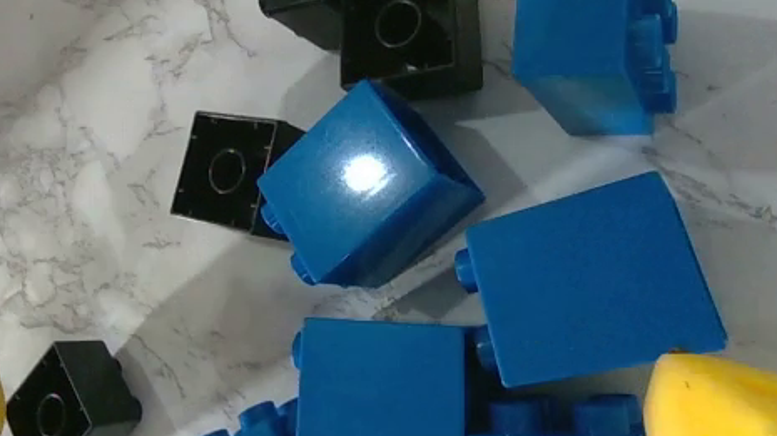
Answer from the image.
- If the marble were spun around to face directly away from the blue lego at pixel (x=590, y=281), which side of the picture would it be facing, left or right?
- left
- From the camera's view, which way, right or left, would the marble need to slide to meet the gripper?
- right
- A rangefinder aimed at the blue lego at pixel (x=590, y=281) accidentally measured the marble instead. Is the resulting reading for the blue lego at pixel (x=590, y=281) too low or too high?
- too high
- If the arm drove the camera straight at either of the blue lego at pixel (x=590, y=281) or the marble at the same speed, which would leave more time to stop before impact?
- the marble
